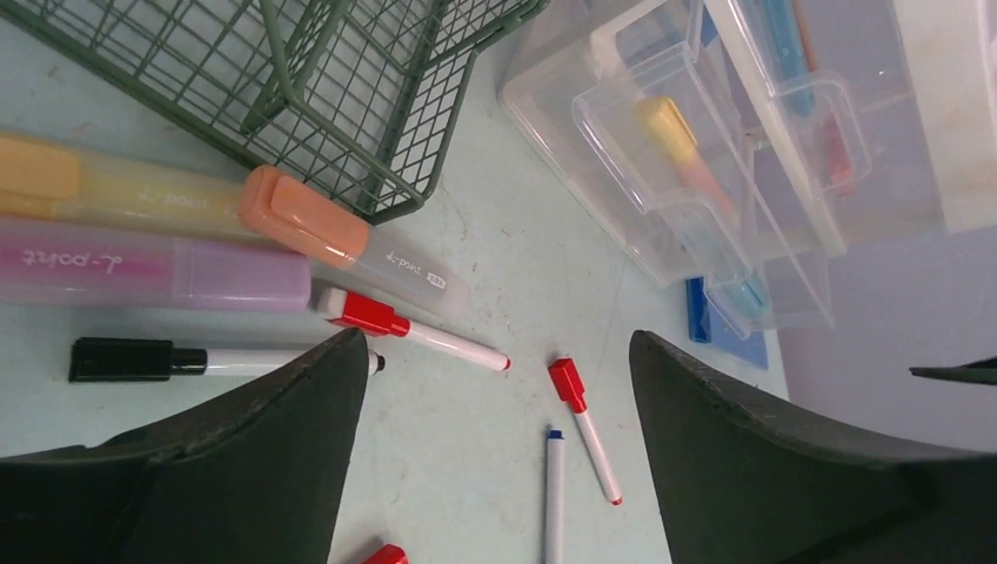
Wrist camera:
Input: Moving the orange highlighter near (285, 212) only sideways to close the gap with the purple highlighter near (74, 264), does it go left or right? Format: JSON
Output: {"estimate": "left"}
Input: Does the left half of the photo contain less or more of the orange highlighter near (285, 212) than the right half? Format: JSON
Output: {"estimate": "more"}
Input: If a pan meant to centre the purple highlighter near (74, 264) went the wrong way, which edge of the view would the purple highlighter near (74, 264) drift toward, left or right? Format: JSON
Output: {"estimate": "left"}
